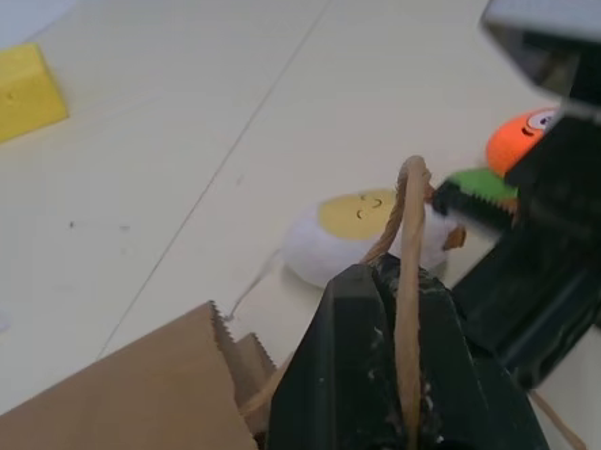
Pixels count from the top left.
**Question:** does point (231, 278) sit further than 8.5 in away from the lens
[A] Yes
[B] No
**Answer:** A

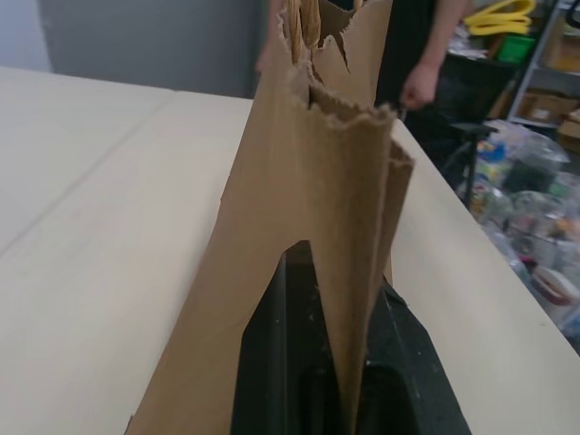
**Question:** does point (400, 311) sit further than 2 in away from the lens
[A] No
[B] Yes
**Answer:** B

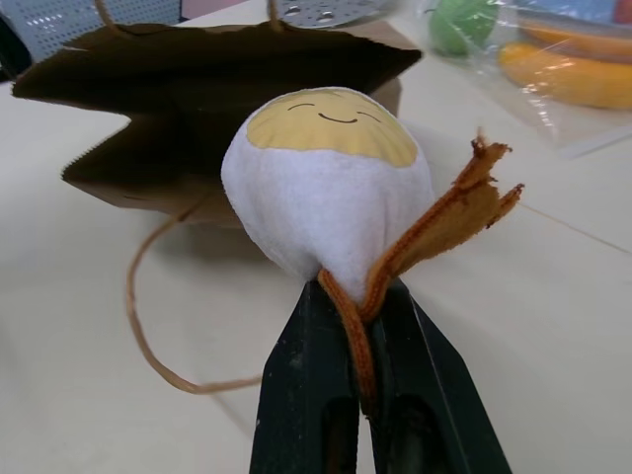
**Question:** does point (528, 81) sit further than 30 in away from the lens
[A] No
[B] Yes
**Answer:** A

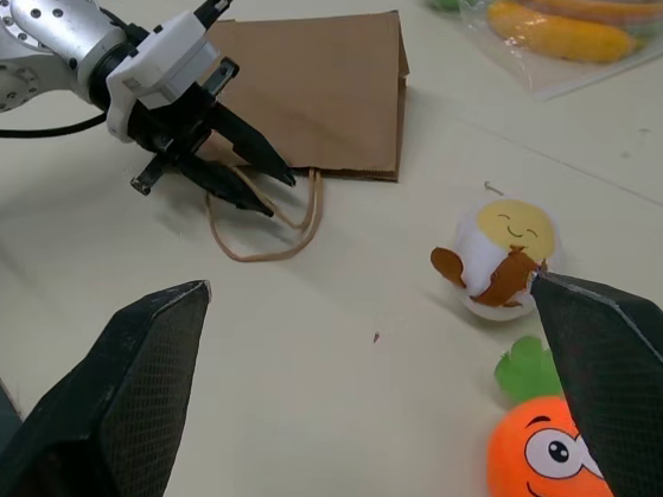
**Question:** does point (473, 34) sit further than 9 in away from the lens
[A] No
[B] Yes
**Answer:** B

